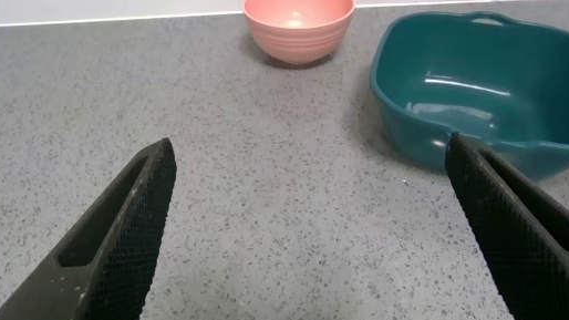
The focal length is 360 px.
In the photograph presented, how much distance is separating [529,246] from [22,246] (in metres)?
0.363

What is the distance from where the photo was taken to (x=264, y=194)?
0.339 m

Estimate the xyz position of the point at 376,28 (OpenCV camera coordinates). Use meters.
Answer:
(0.147, -0.210, 0.571)

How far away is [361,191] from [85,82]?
394mm

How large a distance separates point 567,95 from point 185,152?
403 millimetres

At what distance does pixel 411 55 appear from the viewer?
1.398ft

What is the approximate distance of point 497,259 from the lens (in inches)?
3.65

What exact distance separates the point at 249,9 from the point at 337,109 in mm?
185

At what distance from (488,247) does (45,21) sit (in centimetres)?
74.1

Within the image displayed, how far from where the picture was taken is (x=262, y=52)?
1.720 ft

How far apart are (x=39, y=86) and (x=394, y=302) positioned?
0.505m

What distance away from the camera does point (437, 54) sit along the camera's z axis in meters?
0.431

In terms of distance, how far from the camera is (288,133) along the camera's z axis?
39.9 centimetres

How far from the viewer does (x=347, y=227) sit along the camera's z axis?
0.312m

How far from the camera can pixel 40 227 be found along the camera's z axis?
1.039ft

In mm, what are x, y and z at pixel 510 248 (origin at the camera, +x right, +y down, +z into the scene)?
(56, 22, 87)

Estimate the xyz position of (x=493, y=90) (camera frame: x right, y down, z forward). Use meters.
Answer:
(0.250, -0.083, 0.427)

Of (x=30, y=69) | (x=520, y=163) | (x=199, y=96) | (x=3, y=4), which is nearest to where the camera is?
(x=520, y=163)

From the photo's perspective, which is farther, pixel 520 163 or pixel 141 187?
pixel 520 163

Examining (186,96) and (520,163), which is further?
(186,96)

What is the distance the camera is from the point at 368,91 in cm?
45.0

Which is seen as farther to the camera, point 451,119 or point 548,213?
point 451,119

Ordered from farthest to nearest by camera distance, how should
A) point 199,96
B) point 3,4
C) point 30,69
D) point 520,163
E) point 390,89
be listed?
point 3,4, point 30,69, point 199,96, point 390,89, point 520,163
